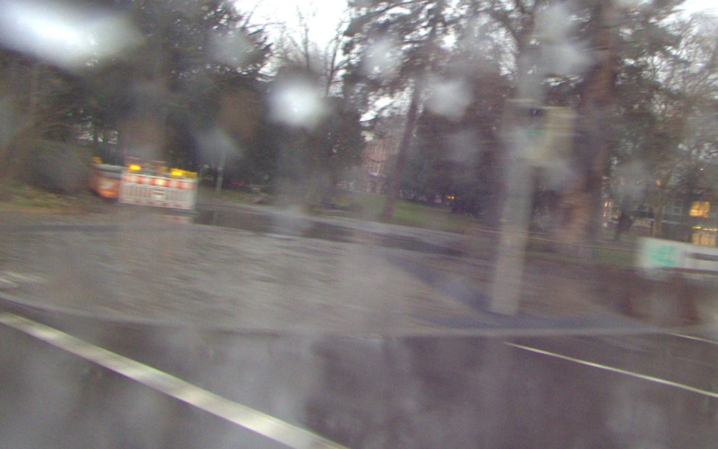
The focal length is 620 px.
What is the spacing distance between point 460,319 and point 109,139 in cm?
1572

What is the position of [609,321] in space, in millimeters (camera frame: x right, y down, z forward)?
(4062, 1527, 9533)

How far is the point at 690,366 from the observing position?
1282 cm

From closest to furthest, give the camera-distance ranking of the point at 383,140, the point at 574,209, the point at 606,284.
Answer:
the point at 606,284 < the point at 574,209 < the point at 383,140

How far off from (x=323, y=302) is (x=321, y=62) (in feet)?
83.7

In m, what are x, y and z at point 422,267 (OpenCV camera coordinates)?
(1.51, 0.95, 14.19)

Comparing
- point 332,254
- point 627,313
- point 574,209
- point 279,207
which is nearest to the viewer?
point 627,313

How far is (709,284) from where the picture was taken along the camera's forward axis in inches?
471

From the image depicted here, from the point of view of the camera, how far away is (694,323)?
9.96 m

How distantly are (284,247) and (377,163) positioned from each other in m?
39.2

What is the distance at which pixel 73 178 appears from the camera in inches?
715

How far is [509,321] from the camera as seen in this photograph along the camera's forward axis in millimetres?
8772

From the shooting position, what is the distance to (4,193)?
53.1ft

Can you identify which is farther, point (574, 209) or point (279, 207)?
point (279, 207)

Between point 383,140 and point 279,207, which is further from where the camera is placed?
point 383,140

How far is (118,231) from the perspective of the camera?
68.3 ft

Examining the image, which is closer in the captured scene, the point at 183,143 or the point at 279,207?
the point at 279,207

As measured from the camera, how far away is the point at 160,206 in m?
21.2

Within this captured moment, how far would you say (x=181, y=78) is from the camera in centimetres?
4995

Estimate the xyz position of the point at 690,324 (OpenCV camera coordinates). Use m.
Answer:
(5.69, 1.67, 9.91)

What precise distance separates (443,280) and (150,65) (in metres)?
36.7

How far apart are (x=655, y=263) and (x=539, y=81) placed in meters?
8.31

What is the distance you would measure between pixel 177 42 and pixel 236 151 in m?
8.70
